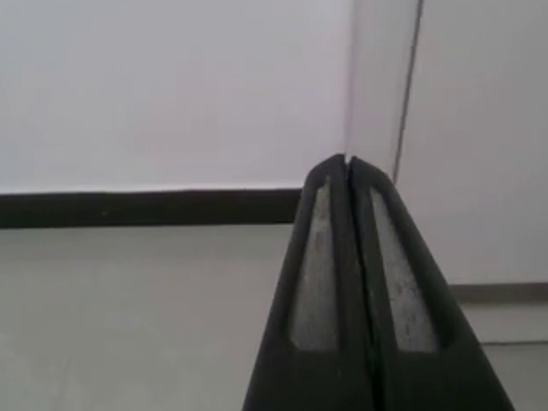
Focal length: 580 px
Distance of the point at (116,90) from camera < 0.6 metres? no
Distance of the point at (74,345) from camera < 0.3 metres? no
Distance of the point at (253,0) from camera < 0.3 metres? no
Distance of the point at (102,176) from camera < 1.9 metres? yes
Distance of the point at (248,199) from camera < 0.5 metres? no
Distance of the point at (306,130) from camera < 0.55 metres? no
